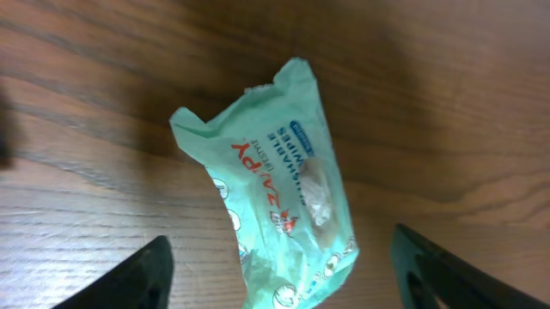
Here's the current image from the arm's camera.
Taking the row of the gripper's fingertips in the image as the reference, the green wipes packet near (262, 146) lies above it.
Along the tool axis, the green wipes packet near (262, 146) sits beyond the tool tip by 2.8 cm.
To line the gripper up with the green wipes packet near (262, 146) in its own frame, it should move 0.4 cm left and 2.8 cm up.
